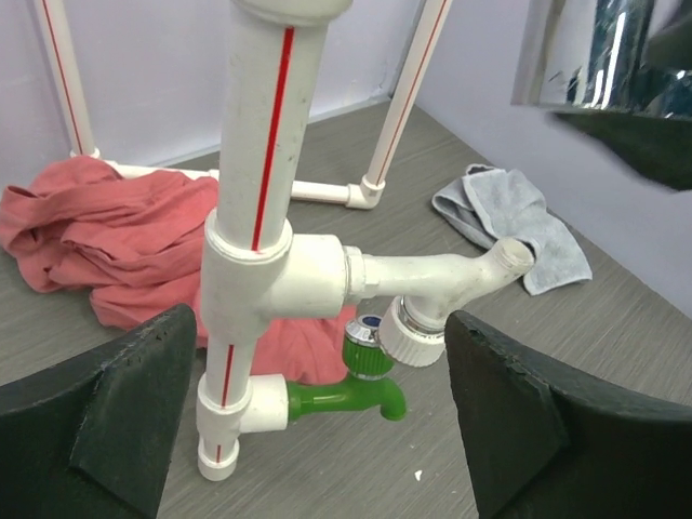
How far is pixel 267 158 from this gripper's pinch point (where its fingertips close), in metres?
0.054

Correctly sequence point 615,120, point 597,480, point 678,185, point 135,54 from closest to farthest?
1. point 597,480
2. point 615,120
3. point 678,185
4. point 135,54

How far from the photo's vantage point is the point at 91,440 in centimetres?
8.1

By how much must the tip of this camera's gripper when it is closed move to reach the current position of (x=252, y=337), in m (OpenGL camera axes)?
(-0.036, -0.019, -0.076)

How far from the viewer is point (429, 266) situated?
22.5 centimetres

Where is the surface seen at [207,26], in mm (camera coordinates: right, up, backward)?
(-175, 293, -578)

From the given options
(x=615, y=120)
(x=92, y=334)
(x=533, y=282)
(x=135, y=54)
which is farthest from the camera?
(x=533, y=282)

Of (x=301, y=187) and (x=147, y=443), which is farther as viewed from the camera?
(x=301, y=187)

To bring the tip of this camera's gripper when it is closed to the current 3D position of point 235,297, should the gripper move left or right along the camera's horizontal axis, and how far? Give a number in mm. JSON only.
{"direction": "left", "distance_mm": 38}

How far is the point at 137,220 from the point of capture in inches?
19.28

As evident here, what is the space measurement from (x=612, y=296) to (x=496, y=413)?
695mm

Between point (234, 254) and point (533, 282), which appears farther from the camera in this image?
point (533, 282)

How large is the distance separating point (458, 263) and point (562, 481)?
15.7 cm

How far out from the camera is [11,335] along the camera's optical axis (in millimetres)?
444

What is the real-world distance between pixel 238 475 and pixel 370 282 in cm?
29.8

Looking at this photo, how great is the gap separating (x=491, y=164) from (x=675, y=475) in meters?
0.858

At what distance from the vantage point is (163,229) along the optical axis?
1.638 ft

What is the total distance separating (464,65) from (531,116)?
0.496 feet

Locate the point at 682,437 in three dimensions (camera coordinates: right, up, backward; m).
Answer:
(0.037, -0.019, -0.052)

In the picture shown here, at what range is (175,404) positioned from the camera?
0.417 feet

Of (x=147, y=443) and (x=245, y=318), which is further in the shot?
(x=245, y=318)

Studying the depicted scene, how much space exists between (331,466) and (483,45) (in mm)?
699

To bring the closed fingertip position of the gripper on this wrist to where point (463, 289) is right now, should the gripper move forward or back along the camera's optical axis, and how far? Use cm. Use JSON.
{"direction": "forward", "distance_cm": 7.8}

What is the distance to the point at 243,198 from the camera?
0.164m

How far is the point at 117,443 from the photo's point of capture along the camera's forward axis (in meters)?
0.091

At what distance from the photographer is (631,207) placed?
0.727 m

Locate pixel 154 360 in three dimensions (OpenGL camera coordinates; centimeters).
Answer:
(-4.7, -2.5, -11.1)
